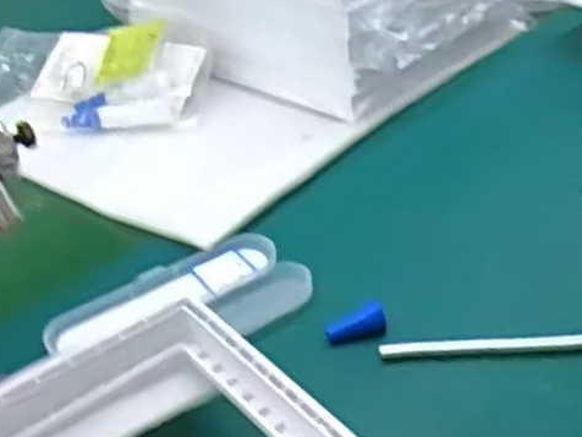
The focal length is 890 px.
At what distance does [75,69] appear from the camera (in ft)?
2.974

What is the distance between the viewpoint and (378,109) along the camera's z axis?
782 millimetres

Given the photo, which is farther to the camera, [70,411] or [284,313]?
[284,313]

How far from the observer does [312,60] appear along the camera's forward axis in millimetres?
797

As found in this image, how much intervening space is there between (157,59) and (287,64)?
5.15 inches

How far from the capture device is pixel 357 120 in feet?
2.574

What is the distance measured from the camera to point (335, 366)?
554mm

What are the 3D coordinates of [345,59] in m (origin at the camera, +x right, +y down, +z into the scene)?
(0.047, -0.139, 0.771)

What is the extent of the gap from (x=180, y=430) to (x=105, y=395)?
4.6 centimetres

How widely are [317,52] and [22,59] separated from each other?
34.9 cm

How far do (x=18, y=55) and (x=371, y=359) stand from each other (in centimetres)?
57.2

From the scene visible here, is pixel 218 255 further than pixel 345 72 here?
No

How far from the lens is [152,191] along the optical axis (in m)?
0.715

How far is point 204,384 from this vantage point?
0.513 m

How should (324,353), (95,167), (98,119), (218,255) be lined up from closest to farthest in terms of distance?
(324,353) < (218,255) < (95,167) < (98,119)

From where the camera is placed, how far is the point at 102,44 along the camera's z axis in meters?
0.926

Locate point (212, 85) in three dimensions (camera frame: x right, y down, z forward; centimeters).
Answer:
(-7.7, -13.1, 86.6)

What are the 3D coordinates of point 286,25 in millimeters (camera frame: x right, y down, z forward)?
(-4, -174, 796)

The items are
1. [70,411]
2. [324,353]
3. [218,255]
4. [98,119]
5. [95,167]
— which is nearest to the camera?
[70,411]

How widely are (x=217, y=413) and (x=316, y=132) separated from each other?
0.351 m

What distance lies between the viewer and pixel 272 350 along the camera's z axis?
554mm

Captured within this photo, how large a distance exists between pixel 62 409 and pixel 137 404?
4.1 cm

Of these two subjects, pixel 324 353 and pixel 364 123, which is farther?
pixel 364 123
